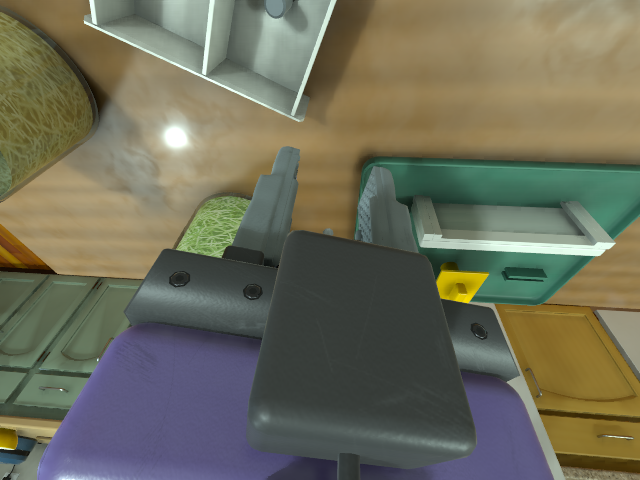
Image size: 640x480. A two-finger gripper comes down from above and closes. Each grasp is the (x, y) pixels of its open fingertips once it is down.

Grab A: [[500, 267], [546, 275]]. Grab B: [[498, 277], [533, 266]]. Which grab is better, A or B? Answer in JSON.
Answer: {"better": "A", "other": "slips"}

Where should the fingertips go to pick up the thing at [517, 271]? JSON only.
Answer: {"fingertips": [[488, 275], [554, 273]]}

